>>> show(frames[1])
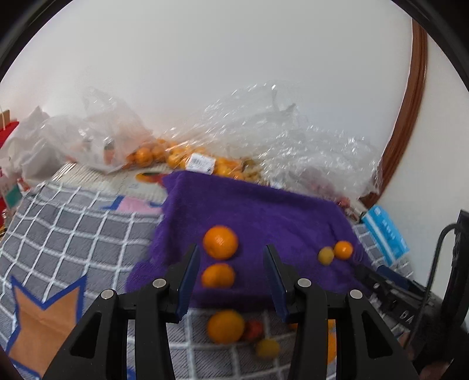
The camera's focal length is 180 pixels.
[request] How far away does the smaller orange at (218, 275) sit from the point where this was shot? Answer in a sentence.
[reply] The depth is 16.7 centimetres.
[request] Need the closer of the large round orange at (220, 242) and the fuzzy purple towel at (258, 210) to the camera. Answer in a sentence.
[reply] The large round orange is nearer.
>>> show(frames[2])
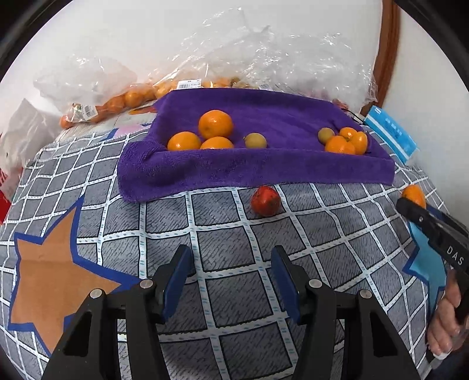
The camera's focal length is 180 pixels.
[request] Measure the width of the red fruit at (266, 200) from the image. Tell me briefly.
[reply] Looks like 2.4 centimetres.
